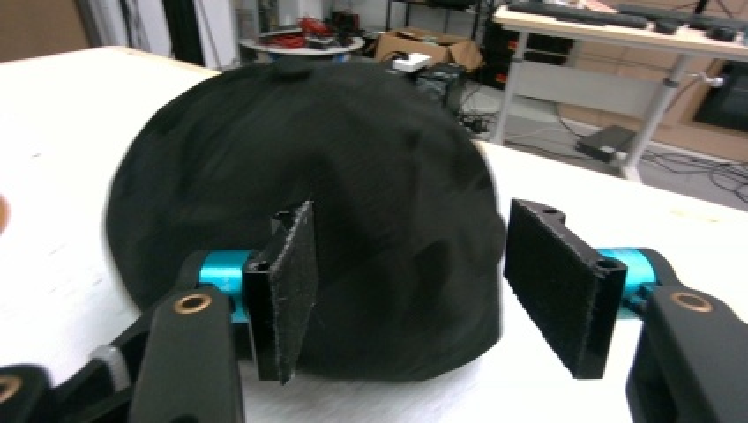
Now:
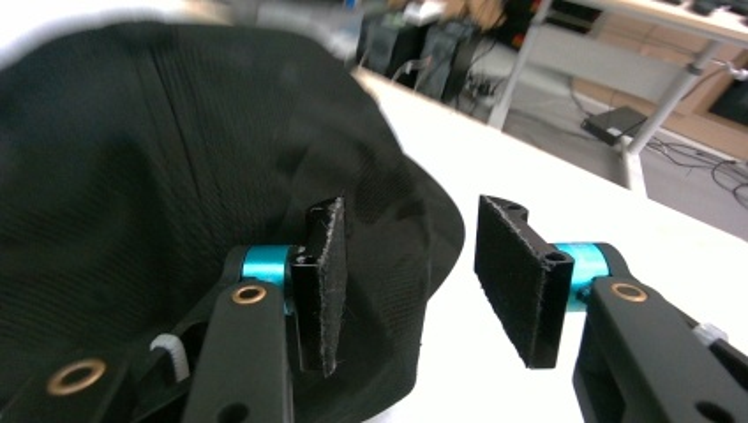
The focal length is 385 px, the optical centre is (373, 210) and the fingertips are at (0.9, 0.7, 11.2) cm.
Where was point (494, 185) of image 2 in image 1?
[521, 191]
